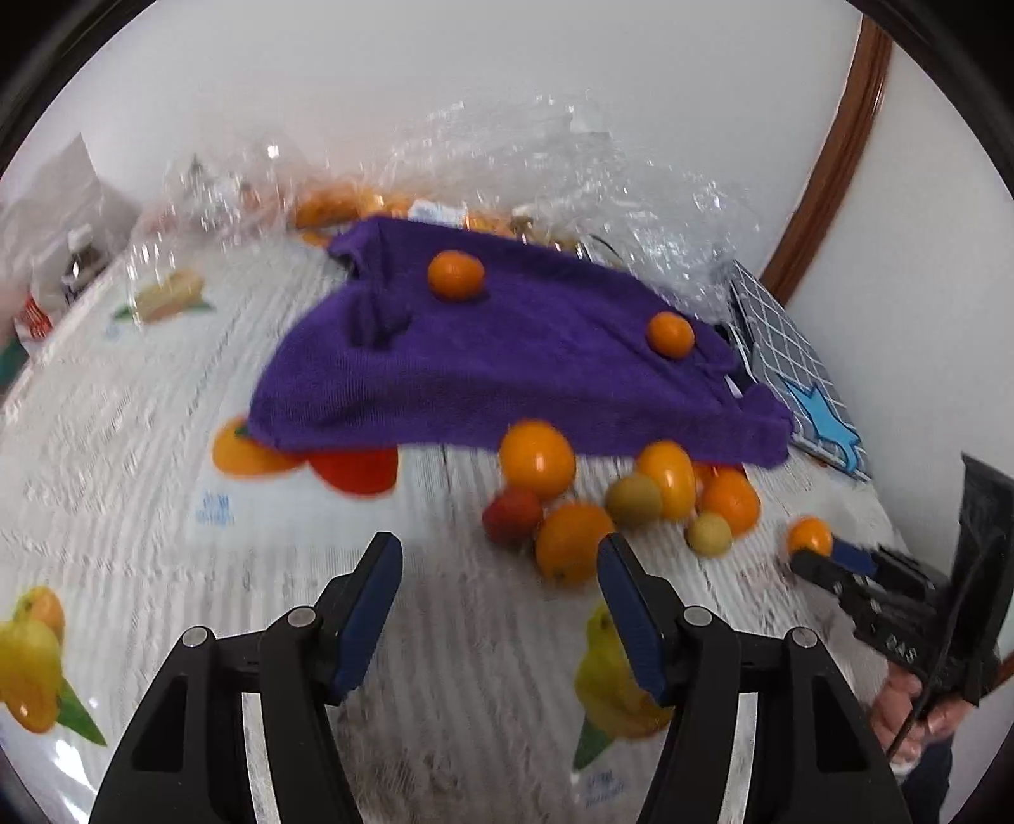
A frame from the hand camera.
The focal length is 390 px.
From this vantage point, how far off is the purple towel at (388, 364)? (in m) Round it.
0.15 m

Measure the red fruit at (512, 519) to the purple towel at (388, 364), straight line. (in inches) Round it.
3 in

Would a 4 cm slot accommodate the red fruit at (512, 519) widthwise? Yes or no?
Yes

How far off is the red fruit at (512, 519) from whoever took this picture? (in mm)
143 mm

